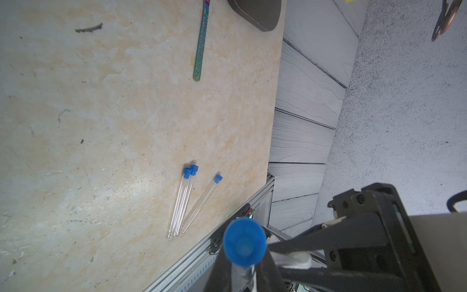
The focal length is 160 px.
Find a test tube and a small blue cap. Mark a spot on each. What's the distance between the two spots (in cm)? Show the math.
Test tube: at (202, 201), depth ~ 42.7 cm
Small blue cap: at (250, 246), depth ~ 6.7 cm
Gap in the image plane ~ 12.8 cm
Depth gap = 42.7 - 6.7 = 36.0 cm
Distance = sqrt(gap in the image plane**2 + depth gap**2) = sqrt(12.8**2 + 36.0**2) = 38.2 cm
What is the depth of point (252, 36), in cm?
40.9
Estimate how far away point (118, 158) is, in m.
0.245
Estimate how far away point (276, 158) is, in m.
0.759
